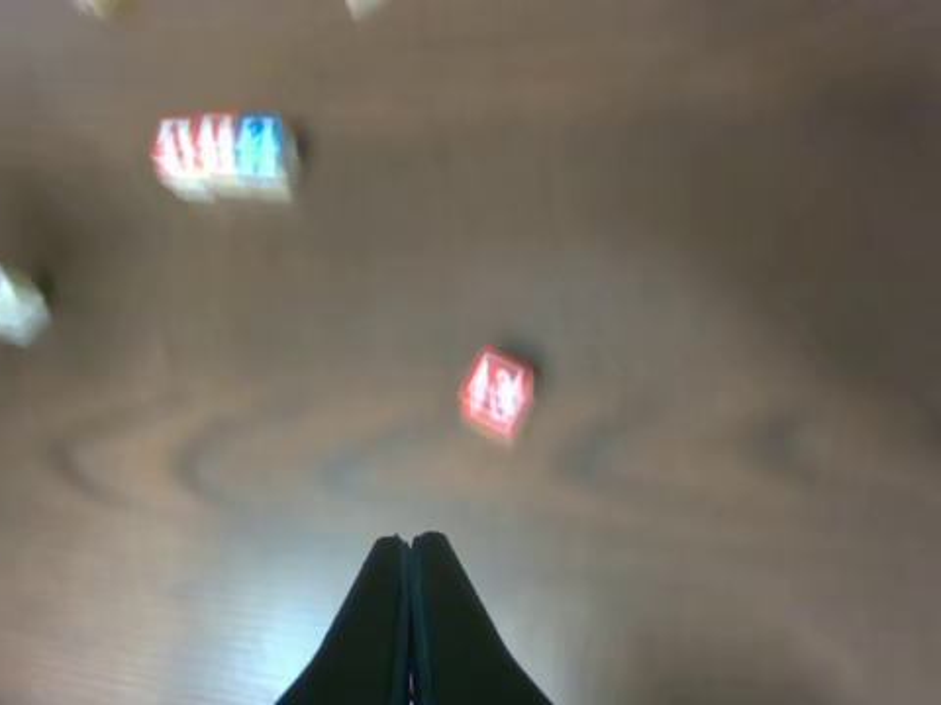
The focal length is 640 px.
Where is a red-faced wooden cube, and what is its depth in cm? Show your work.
Pixel: (496, 392)
Edges: (467, 379), (528, 410)
Span in the image = sqrt((528 - 467)^2 + (410 - 379)^2) = 68 px
True span ≈ 3.5 cm
Distance from the camera = focal length * true span / span in the image = 640 * 3.5 / 68 = 32.9 cm
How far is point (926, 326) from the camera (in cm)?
31.0
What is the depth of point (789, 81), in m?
0.354
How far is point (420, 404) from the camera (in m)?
0.366
